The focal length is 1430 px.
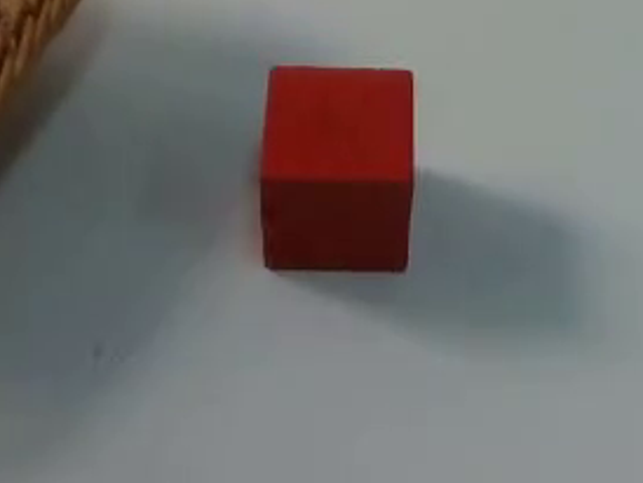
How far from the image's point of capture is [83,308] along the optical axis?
472 millimetres

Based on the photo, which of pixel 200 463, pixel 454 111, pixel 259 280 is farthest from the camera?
pixel 454 111

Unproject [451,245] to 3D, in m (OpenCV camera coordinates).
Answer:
(0.045, 0.001, 0.488)

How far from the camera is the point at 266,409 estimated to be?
445 millimetres

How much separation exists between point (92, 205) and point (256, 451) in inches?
4.58

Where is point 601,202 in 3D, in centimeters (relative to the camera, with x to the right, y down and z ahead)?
(9.9, -1.4, 50.0)

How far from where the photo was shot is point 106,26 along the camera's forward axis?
561mm

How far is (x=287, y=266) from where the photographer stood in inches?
18.91

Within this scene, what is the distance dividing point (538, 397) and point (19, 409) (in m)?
0.160

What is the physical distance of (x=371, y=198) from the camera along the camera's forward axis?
44.8cm

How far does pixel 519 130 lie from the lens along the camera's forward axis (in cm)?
52.4

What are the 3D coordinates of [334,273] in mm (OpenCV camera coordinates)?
(4, 11, 480)

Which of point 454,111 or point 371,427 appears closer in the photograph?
point 371,427

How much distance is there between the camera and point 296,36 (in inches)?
21.92

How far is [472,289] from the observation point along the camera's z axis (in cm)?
47.5

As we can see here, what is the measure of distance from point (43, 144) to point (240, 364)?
0.402 ft

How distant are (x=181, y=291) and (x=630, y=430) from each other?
15.1 cm

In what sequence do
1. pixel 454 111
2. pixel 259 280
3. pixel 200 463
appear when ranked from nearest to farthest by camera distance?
pixel 200 463, pixel 259 280, pixel 454 111

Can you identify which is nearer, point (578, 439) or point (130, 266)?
point (578, 439)

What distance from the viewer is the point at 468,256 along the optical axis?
1.590 ft

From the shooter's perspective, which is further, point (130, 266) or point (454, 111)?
point (454, 111)

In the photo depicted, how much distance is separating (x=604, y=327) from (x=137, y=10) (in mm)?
228

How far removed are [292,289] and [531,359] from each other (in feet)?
0.270
